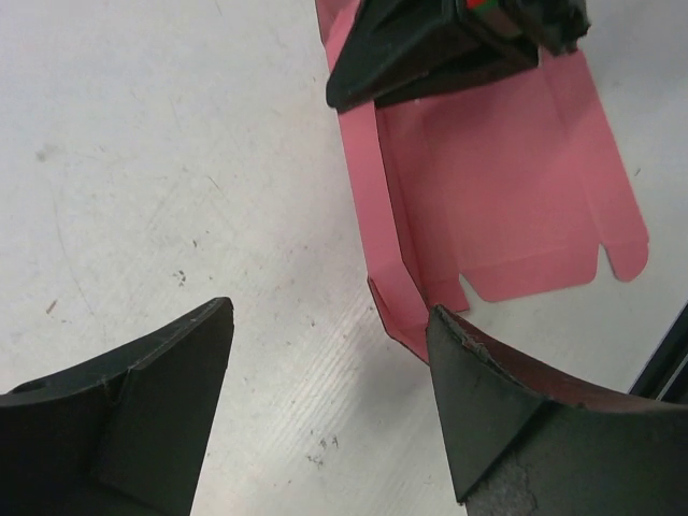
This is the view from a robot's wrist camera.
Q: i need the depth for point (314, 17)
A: ~12.1 inches
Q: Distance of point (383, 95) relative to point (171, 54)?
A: ~9.1 inches
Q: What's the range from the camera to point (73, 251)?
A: ~12.6 inches
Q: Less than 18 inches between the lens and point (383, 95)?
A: yes
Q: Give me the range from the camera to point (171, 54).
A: ~13.2 inches
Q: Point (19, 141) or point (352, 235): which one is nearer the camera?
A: point (352, 235)
